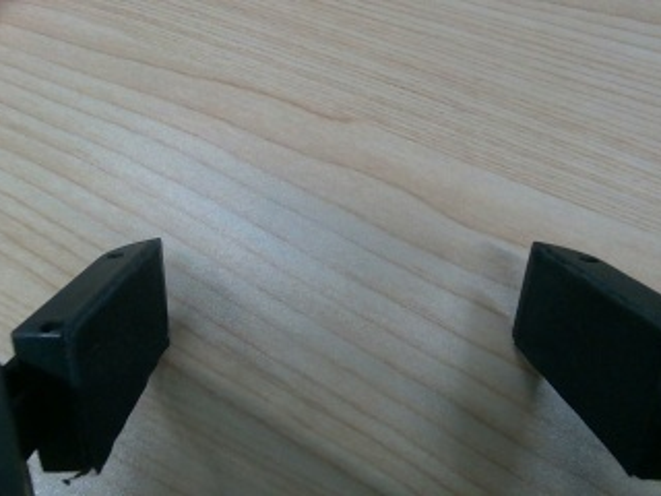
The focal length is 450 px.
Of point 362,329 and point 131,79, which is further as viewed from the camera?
point 131,79

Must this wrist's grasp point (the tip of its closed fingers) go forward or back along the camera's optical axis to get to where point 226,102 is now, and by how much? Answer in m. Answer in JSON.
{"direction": "forward", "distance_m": 0.019}

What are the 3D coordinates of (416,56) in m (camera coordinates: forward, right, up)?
(0.145, 0.027, 0.061)

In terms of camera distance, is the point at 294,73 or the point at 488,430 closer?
the point at 488,430

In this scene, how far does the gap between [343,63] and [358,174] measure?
4.4cm

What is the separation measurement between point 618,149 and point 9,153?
17.1 cm

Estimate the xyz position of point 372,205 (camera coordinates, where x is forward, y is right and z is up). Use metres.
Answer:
(0.118, 0.011, 0.011)

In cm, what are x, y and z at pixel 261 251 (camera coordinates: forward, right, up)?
(10.9, -1.7, -0.1)

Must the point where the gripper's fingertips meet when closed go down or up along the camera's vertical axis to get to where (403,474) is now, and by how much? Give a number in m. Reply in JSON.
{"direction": "down", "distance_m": 0.038}

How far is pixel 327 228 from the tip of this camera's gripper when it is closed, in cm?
1.1

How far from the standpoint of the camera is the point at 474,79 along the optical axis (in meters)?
0.142

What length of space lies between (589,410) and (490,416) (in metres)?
0.024

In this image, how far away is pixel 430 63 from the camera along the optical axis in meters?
0.144

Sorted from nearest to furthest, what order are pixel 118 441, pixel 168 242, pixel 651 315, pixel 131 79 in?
pixel 651 315, pixel 118 441, pixel 168 242, pixel 131 79

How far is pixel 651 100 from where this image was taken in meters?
0.142

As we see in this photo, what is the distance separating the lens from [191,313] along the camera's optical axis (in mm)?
101

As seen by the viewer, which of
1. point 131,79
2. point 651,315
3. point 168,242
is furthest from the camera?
point 131,79

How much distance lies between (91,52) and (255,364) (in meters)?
0.115

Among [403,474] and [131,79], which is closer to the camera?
[403,474]

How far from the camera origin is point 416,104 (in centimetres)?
13.6

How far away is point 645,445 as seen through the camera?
0.215 feet

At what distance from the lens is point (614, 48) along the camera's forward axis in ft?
0.499

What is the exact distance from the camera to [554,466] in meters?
0.091

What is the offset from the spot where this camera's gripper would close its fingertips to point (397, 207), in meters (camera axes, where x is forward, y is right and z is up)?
(0.005, 0.017, 0.017)

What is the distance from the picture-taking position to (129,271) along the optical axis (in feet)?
0.237

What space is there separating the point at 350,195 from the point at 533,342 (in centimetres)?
5.5
